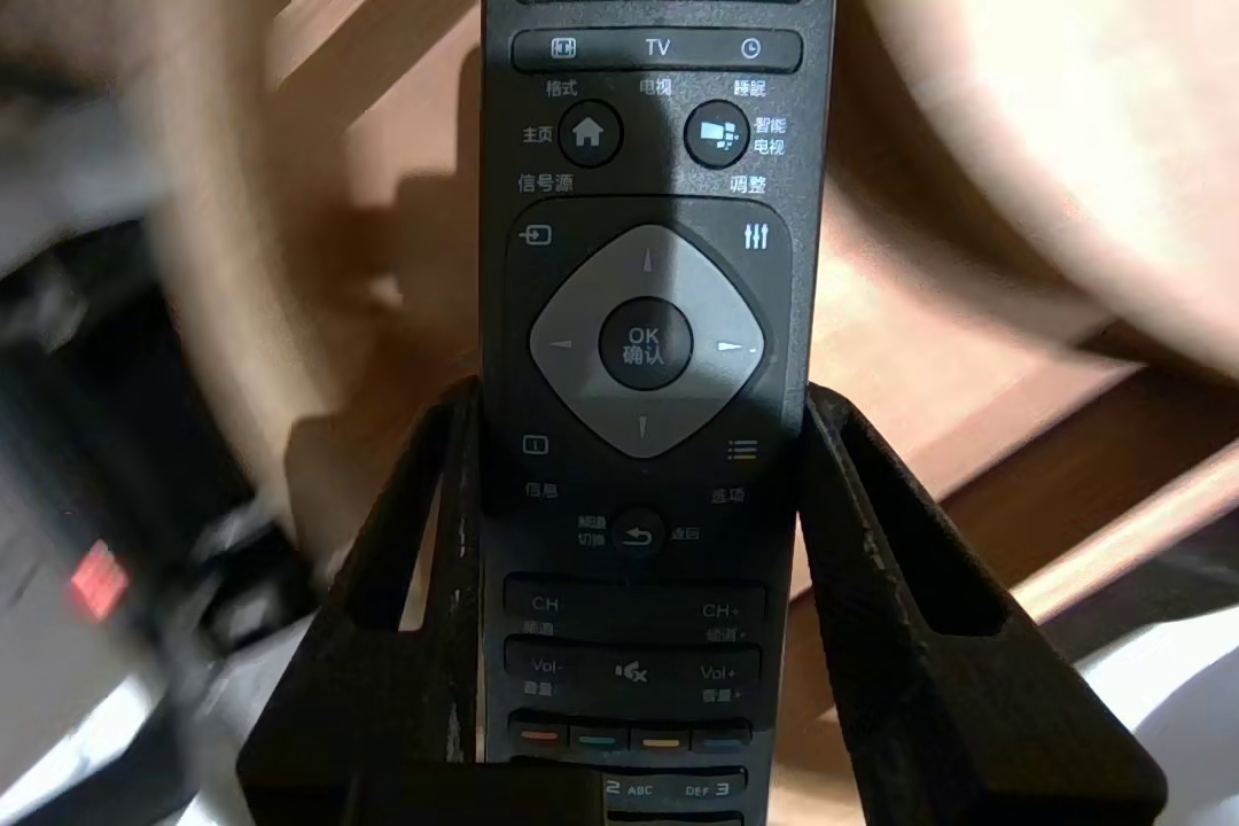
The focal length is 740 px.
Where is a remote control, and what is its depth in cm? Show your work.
Position in the image: (646, 345)
Endpoints: (485, 410), (803, 413)
Span in the image = √((803 - 485)² + (413 - 410)²) = 318 px
Real span ≈ 3.8 cm
Distance = focal length · real span / span in the image = 740 · 3.8 / 318 = 8.8 cm
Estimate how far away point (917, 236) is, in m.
0.27
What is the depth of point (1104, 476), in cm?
24.9
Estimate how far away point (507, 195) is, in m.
0.08
